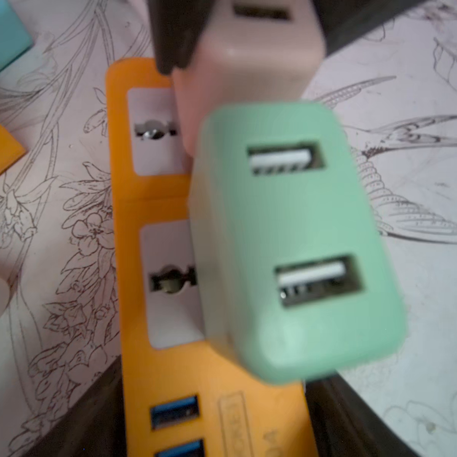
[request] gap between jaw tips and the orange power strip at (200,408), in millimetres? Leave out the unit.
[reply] 33
